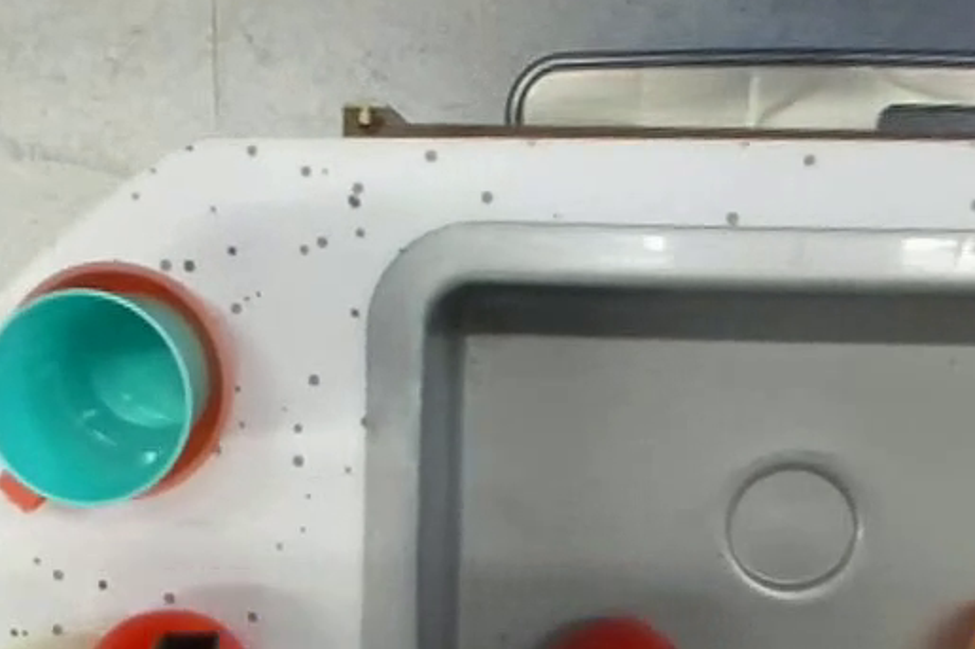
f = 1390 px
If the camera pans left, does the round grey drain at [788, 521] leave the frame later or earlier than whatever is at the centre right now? earlier
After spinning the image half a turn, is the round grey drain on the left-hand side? yes
